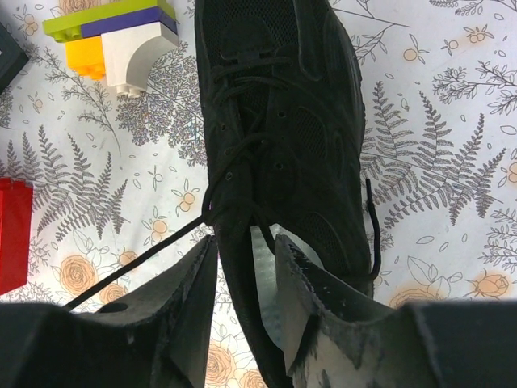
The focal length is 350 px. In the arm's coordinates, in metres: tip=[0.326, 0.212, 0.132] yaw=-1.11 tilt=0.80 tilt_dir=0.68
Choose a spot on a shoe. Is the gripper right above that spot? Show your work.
Shoe: pixel (283, 109)
Going straight down, the gripper lands at: (258, 228)
Offset right in the image ~ 0.011 m
Offset up in the image ~ 0.062 m
Image right, in the arm's axes = (cos(yaw), sin(yaw)) = (cos(-1.11), sin(-1.11)) = (0.445, -0.896)
Image up, in the arm's axes = (-sin(yaw), cos(yaw)) = (0.896, 0.445)
Move = offset right * image right + offset up * image up = 0.011 * (0.445, -0.896) + 0.062 * (0.896, 0.445) = (0.060, 0.018) m
Target = tip + move = (0.326, 0.212) + (0.060, 0.018) = (0.386, 0.230) m
Distance to move = sqrt(0.060**2 + 0.018**2) = 0.063 m
Lined up (within 0.02 m)? 0.063 >= 0.02, so no
